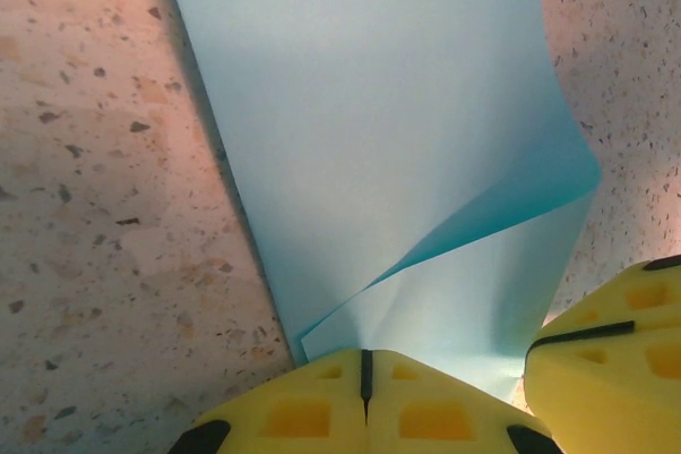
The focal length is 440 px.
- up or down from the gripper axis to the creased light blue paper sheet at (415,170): up
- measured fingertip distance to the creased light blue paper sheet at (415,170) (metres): 0.05
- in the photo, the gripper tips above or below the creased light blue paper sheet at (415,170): below
